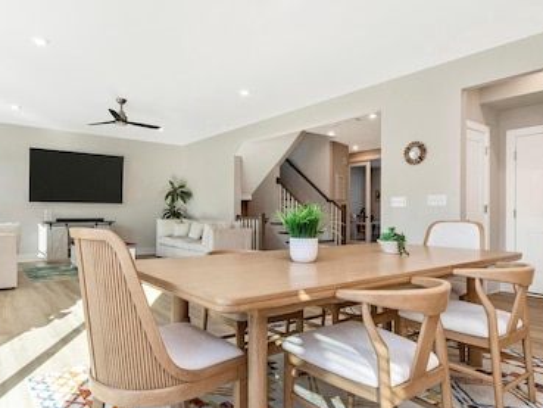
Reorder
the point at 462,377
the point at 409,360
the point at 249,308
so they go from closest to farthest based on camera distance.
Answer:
the point at 249,308 < the point at 409,360 < the point at 462,377

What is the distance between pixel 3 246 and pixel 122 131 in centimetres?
397

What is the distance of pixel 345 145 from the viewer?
30.8ft

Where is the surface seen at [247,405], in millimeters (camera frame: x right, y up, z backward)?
(-100, -781, -1401)

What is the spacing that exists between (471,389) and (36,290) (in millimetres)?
4473

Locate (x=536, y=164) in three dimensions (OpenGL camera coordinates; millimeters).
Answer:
(3166, 474, -4840)

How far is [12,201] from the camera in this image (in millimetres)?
6533

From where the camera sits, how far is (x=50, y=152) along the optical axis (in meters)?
6.92

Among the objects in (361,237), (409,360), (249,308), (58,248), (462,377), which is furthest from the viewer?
(361,237)

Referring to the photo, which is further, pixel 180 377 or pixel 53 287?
pixel 53 287

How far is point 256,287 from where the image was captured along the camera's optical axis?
4.05 feet

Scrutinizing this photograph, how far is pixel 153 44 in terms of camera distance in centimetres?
357

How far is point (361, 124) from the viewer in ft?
23.7

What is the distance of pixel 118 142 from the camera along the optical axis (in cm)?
789

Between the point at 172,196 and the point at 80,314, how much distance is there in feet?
17.2

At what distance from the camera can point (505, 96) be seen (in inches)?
178

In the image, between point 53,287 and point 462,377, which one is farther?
point 53,287

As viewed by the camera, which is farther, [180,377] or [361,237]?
[361,237]

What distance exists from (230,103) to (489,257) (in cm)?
430

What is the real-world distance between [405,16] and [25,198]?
22.9 ft

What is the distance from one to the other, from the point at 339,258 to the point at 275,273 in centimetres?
66

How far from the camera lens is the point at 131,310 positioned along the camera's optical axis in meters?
1.09

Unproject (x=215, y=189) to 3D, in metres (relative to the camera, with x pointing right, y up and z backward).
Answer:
(-1.23, 0.30, -7.67)
